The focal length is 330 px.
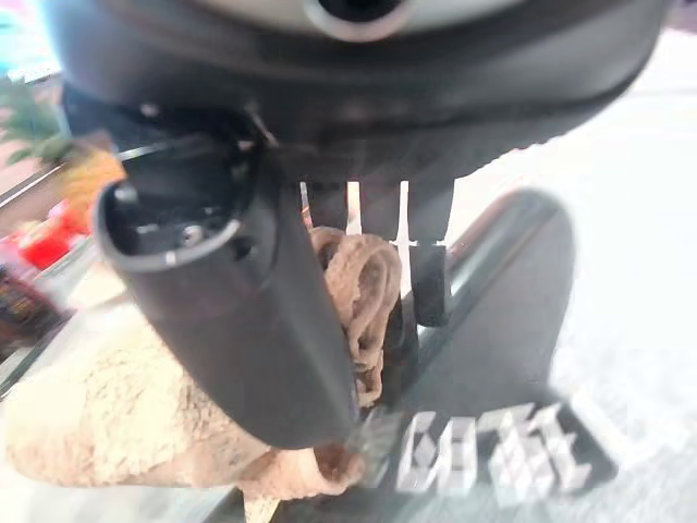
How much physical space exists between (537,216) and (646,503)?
0.146 metres

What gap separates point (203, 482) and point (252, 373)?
5.1cm

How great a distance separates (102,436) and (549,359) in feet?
0.522

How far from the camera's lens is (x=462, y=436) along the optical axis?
0.123m

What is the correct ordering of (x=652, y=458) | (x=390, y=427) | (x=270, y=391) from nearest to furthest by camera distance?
(x=270, y=391), (x=652, y=458), (x=390, y=427)

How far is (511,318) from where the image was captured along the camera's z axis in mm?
152

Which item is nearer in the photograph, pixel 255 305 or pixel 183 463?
pixel 255 305

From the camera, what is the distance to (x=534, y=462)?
4.28 inches

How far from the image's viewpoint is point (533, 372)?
13.0 centimetres

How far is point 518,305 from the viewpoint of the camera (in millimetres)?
155

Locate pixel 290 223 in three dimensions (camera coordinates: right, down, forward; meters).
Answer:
(-0.011, -0.009, 0.063)

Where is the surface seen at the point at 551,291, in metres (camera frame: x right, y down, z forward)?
(0.096, 0.010, 0.154)

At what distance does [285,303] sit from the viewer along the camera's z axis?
0.209 feet

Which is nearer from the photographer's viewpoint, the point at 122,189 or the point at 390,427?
the point at 122,189

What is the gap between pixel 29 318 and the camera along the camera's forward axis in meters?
0.354

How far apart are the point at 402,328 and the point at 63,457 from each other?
0.119 m

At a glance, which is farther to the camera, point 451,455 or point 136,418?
point 451,455

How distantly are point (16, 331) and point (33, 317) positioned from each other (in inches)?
0.85

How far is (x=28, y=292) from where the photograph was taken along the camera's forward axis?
36.2cm

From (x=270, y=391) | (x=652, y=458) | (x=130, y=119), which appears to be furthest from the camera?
(x=652, y=458)

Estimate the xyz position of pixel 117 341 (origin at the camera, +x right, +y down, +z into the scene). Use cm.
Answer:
(-7.4, 2.3, 10.5)

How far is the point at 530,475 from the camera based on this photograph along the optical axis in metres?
0.106

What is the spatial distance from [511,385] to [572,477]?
0.113ft
